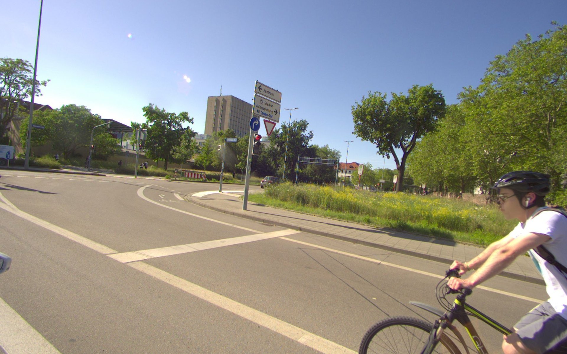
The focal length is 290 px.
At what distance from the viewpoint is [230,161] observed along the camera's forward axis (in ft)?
225

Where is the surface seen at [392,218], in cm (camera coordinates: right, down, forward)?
(475, 141, 1281)

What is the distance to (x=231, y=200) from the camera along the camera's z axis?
50.8 feet

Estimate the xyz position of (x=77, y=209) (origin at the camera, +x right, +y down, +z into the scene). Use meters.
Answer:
(-6.02, 0.70, 8.47)

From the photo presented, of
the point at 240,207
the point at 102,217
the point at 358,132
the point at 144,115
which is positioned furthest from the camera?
the point at 144,115

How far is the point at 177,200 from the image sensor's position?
14.3 metres

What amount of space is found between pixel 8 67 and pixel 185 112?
106 feet

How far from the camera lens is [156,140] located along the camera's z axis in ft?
165

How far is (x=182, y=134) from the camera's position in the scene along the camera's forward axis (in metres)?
53.8

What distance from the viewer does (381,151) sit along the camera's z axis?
25.4 meters

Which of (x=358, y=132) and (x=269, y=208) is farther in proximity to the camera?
(x=358, y=132)

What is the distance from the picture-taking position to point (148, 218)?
28.2 feet

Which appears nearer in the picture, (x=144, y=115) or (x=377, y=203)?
(x=377, y=203)

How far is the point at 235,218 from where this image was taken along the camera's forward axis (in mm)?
10818

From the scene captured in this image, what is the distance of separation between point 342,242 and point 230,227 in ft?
11.1

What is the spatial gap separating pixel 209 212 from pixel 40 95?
69.7m

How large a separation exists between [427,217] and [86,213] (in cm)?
1213

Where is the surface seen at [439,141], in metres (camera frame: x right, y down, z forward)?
(24.61, -6.70, 46.38)

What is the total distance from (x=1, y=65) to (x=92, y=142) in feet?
111

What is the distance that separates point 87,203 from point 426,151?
47.8 meters

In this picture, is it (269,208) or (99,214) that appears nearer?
(99,214)

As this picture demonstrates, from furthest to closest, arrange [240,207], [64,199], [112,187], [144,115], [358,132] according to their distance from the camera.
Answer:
[144,115]
[358,132]
[112,187]
[240,207]
[64,199]

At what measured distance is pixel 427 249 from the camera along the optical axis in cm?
854
